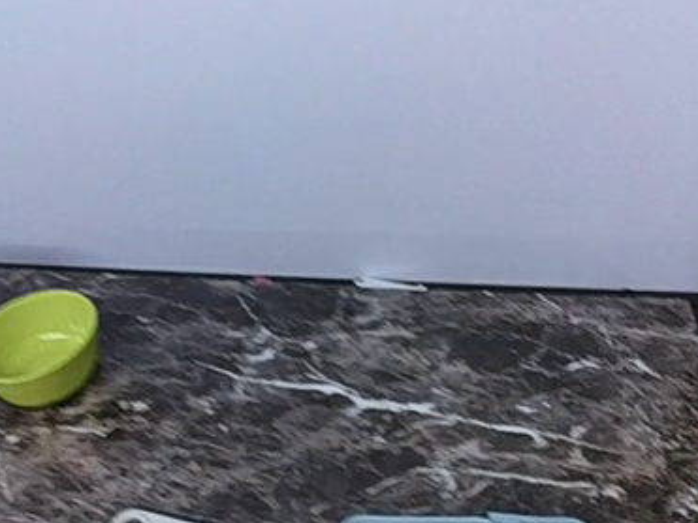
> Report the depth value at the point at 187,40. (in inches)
20.7
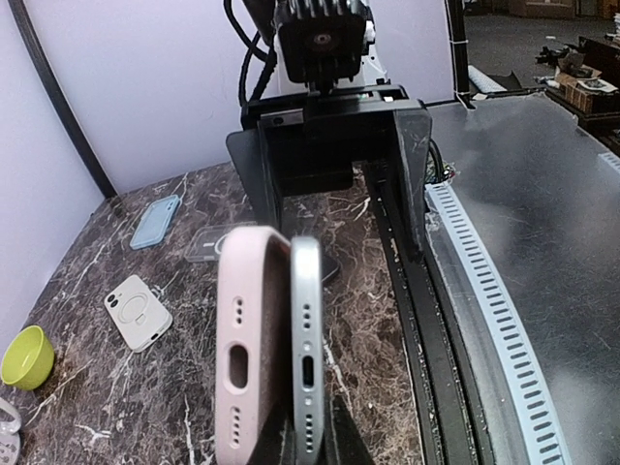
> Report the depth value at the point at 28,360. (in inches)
15.5
